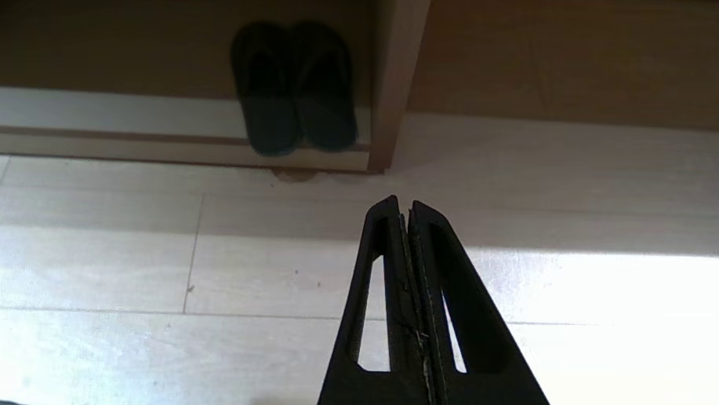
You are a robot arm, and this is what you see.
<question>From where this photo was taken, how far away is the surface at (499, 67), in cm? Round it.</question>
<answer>100</answer>
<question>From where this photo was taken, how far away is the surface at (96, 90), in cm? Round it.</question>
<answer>79</answer>
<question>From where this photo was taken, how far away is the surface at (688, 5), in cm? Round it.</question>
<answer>115</answer>
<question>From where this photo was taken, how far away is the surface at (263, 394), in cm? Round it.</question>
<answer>65</answer>
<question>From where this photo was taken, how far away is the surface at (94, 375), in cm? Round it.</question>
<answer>65</answer>
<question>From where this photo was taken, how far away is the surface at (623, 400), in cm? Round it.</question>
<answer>69</answer>
